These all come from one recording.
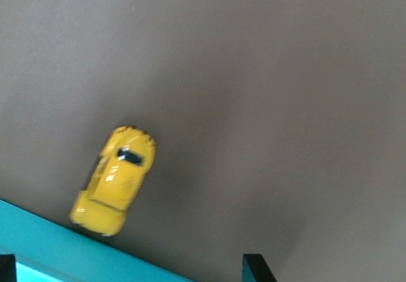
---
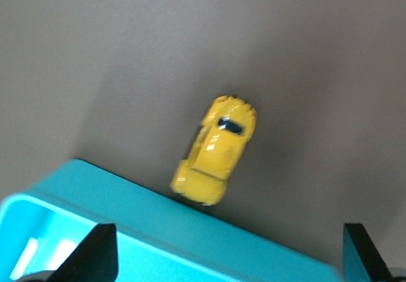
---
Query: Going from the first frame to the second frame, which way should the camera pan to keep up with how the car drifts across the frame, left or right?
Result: right
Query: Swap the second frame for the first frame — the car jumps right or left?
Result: left
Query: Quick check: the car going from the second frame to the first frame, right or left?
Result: left
